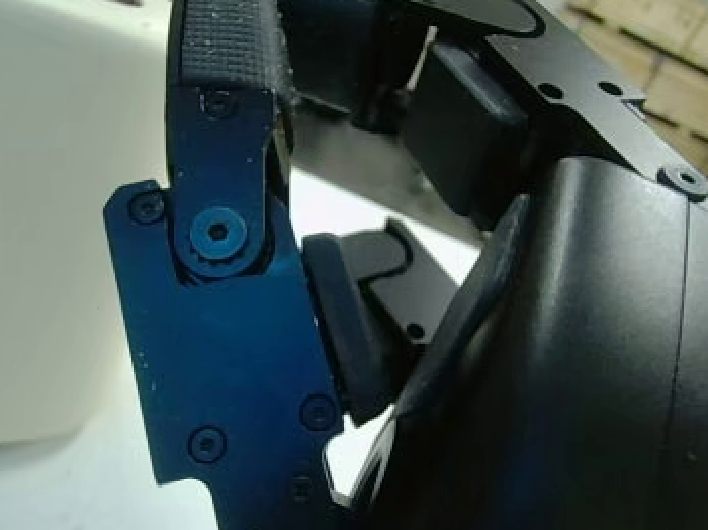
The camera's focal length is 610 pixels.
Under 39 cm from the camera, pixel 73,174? Yes
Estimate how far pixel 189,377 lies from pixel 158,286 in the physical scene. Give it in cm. 1.1 cm
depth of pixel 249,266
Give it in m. 0.073 m
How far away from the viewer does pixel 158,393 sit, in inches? 2.8 in
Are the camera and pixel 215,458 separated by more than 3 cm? Yes
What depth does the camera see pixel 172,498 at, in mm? 241 mm
